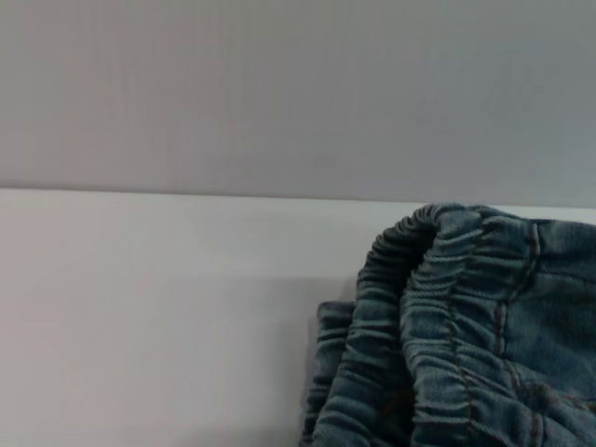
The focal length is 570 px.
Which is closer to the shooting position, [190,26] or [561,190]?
[190,26]

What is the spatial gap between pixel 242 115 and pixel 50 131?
0.326 ft

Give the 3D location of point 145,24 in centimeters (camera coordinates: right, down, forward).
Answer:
(-6.6, -9.2, 26.0)

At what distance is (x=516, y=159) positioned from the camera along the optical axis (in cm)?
31.6

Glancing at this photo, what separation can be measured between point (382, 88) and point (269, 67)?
0.185 ft

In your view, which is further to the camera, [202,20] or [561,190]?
[561,190]

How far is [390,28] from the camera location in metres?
0.258

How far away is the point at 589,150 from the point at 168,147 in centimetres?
22.9

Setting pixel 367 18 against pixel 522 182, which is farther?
pixel 522 182

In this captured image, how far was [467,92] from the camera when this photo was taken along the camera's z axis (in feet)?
0.933

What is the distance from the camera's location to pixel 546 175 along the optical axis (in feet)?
1.071

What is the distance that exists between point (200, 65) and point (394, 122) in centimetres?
10.2

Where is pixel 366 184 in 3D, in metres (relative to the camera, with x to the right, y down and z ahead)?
(0.043, -0.024, 0.326)

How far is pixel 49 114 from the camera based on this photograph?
11.34 inches

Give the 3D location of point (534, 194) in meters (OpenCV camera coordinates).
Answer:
(0.143, -0.019, 0.338)

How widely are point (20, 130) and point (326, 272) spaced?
0.567 ft

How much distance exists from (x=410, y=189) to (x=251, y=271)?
0.110 meters

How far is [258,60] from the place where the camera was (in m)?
0.269

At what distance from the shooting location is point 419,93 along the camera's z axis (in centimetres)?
28.3

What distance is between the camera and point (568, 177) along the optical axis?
328 mm

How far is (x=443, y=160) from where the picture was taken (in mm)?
314
